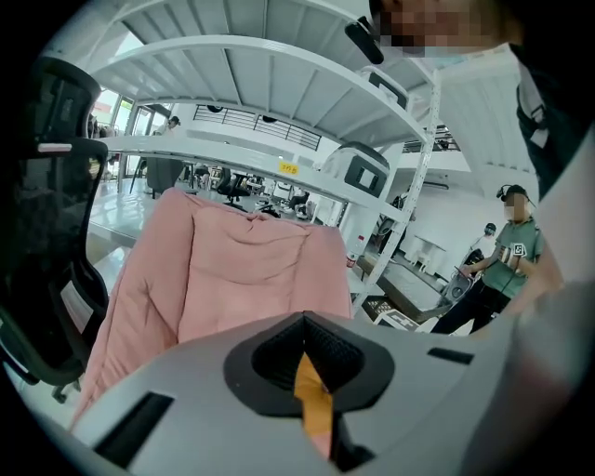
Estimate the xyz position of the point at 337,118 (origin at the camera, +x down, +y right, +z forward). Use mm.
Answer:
(-697, 217, 644)

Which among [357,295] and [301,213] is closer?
[357,295]

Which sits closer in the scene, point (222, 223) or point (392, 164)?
point (222, 223)

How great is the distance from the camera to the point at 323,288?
0.42 m

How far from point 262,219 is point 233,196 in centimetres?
207.5

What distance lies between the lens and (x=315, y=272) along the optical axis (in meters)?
0.45

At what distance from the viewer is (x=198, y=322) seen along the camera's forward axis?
33.9 cm

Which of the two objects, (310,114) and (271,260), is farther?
(310,114)

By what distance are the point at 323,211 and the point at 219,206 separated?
3713 millimetres

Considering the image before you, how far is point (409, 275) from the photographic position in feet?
3.18

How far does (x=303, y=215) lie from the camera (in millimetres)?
3847

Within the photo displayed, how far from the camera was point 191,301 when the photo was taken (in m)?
0.34

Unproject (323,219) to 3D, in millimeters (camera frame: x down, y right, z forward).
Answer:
(-569, 679, 3928)

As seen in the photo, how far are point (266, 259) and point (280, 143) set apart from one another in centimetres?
551.8

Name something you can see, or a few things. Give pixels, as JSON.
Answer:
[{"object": "white metal rack", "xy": [279, 85]}]

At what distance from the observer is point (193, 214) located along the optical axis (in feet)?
1.23

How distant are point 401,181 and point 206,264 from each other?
5.12 metres

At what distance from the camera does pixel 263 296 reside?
430 mm
